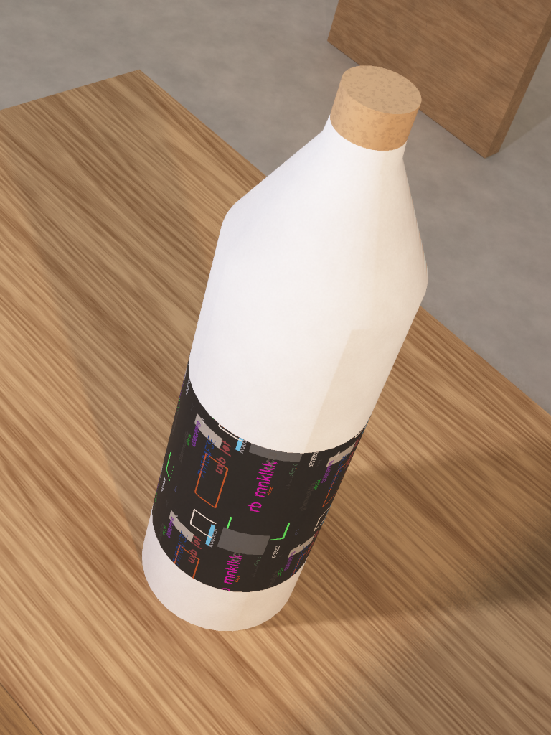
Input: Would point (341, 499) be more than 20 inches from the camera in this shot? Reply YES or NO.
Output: YES
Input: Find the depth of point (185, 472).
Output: About 20.2 inches.
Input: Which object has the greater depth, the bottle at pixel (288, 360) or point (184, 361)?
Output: That's point (184, 361).
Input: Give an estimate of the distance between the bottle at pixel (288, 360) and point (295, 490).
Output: About 3.4 inches, straight-line.
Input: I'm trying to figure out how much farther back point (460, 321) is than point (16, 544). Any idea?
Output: About 45.1 inches further away.
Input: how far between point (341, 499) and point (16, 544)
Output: Just about 7.7 inches.
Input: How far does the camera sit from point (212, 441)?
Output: 19.0 inches.
